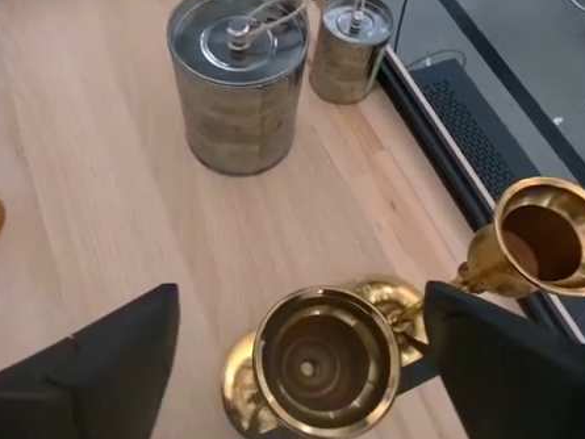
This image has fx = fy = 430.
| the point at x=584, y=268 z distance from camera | 11cm. |
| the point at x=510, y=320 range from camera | 9cm. |
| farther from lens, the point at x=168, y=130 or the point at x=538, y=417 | The point at x=168, y=130. |
